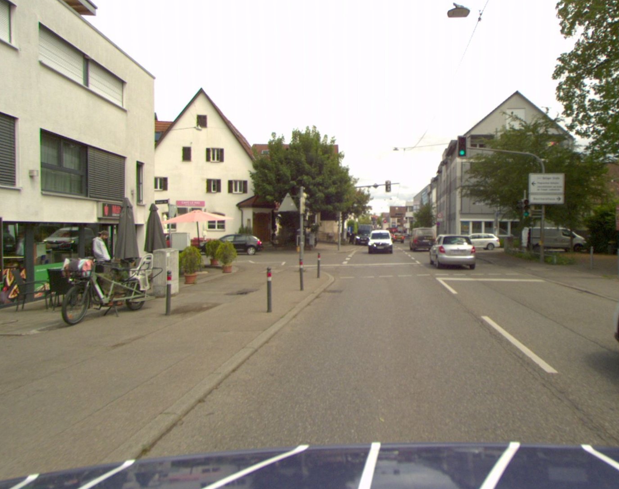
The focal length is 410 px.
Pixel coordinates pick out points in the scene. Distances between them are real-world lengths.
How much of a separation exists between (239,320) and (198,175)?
28.3 meters

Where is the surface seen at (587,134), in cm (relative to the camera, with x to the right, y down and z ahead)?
(1443, -570, 1900)

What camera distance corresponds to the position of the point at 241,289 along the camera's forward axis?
12.8 metres

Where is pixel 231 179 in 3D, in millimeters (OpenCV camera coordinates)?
(-5871, -5286, 34698)

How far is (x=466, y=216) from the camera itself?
41.0 metres

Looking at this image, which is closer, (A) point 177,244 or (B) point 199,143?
(A) point 177,244

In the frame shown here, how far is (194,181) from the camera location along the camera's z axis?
114ft

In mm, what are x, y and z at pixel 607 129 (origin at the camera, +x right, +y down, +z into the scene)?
(13394, -5158, 16268)

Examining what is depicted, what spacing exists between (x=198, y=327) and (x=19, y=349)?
97.9 inches

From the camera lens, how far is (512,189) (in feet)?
62.7

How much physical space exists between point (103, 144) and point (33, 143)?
3.18 m

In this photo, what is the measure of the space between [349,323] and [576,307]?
510 centimetres

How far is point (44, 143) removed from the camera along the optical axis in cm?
1275

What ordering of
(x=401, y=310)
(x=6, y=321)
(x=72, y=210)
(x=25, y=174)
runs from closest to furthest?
(x=401, y=310) < (x=6, y=321) < (x=25, y=174) < (x=72, y=210)

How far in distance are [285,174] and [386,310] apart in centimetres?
2230

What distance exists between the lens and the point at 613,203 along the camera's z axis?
2481 cm

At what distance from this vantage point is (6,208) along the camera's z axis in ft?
36.0

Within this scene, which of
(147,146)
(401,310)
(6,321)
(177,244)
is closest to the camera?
(401,310)

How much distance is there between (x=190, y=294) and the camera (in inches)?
476

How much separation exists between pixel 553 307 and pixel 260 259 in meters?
18.4

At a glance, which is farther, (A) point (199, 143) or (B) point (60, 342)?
(A) point (199, 143)

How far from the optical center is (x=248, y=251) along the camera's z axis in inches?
1143

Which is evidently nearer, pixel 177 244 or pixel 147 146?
pixel 147 146
